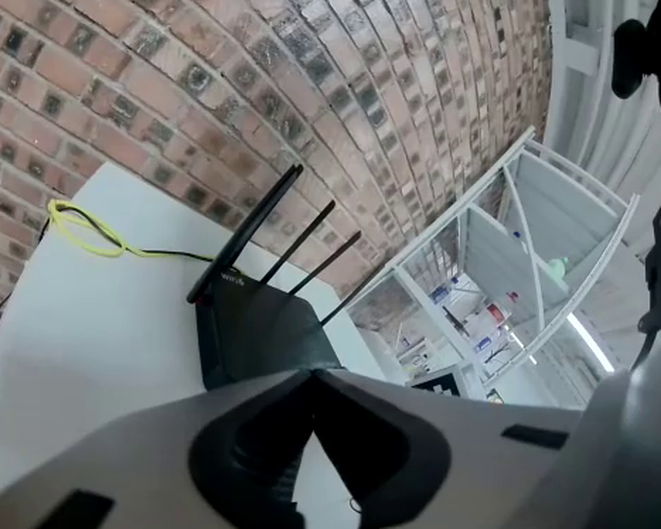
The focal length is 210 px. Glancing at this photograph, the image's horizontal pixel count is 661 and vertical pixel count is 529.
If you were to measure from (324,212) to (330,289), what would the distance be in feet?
1.79

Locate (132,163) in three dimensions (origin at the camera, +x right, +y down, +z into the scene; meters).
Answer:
(-0.372, -0.194, 0.284)

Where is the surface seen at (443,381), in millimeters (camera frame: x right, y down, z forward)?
(133, 135, 219)

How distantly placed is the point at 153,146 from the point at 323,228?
1.599 ft

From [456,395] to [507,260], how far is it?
990 millimetres

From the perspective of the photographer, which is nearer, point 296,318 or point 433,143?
point 296,318

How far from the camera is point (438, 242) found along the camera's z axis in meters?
1.14

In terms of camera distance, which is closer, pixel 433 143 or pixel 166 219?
pixel 166 219

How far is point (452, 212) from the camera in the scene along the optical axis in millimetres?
855

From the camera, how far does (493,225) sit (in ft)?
2.64

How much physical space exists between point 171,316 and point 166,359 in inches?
2.34

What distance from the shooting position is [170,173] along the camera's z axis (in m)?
0.34

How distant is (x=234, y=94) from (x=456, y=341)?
3.150ft

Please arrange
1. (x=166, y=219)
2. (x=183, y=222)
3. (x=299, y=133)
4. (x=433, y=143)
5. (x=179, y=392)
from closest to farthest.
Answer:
(x=179, y=392), (x=166, y=219), (x=183, y=222), (x=299, y=133), (x=433, y=143)

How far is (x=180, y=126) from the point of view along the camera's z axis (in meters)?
0.29

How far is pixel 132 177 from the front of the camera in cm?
29.2

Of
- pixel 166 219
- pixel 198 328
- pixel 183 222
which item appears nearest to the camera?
pixel 198 328

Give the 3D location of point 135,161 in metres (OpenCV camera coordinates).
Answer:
(-0.367, -0.196, 0.286)

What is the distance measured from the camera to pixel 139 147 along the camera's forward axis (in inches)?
10.84

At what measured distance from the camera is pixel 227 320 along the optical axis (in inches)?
9.18

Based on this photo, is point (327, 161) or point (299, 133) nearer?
point (299, 133)

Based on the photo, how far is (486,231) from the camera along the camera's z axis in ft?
2.94

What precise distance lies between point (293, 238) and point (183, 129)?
400 millimetres
